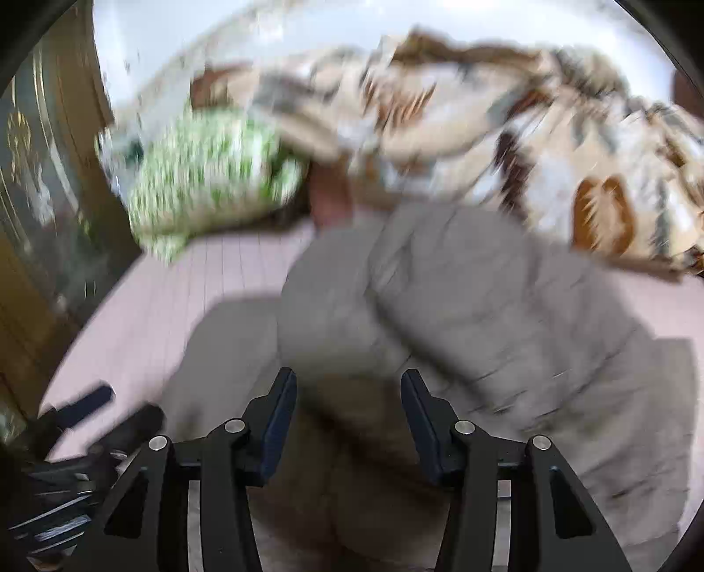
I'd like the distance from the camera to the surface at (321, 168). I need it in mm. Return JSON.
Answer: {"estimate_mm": 376}
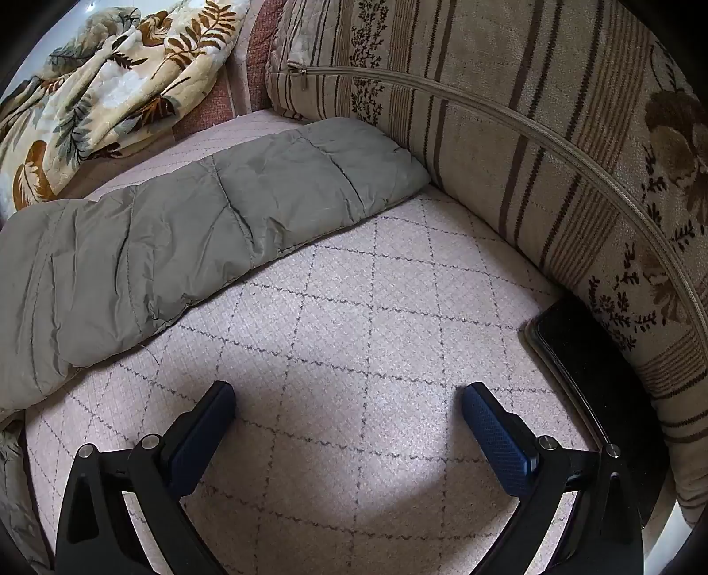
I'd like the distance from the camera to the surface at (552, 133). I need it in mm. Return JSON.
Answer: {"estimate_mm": 91}
